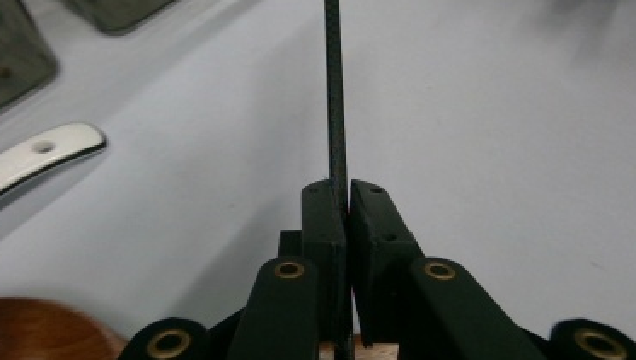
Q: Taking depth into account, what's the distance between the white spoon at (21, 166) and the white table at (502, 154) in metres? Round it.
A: about 0.20 m
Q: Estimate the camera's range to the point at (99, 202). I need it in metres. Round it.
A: about 0.13 m
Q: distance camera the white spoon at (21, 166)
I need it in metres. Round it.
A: about 0.12 m
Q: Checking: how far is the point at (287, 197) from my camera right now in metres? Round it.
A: about 0.15 m
